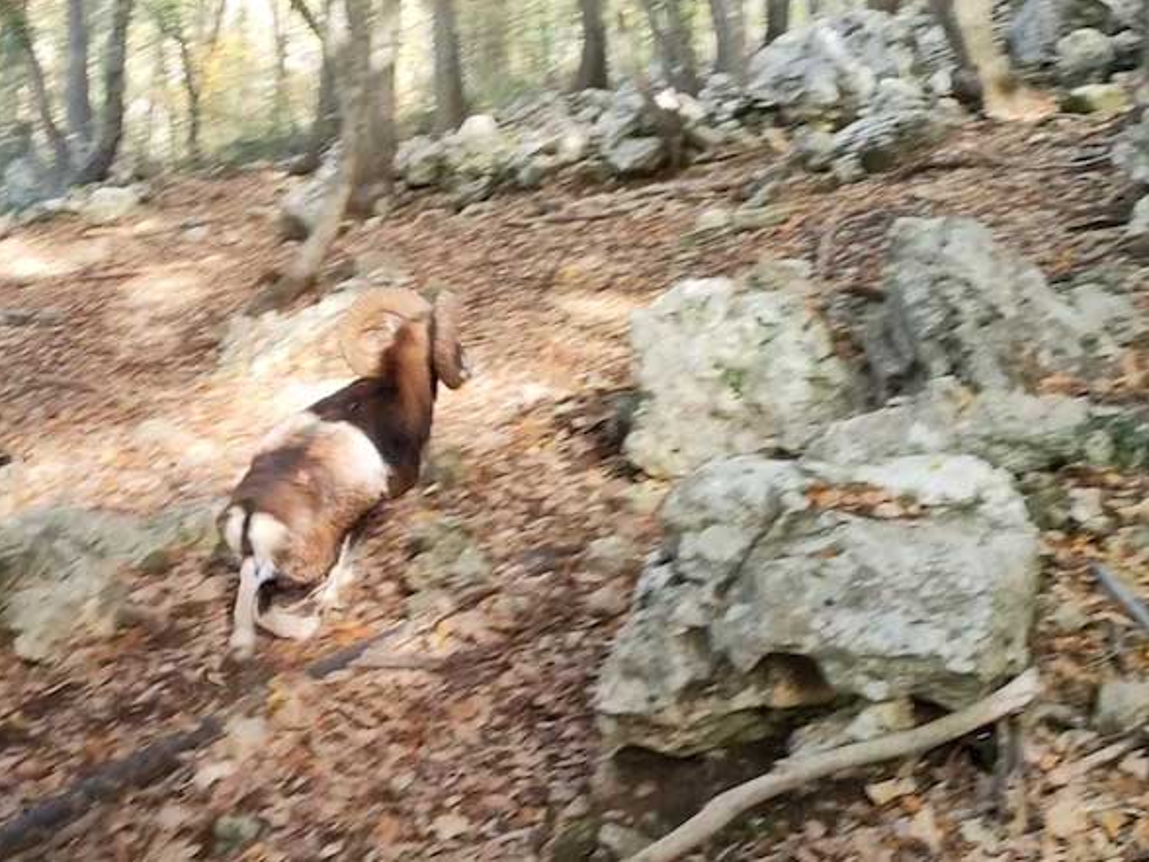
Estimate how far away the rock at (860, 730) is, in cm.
344.5
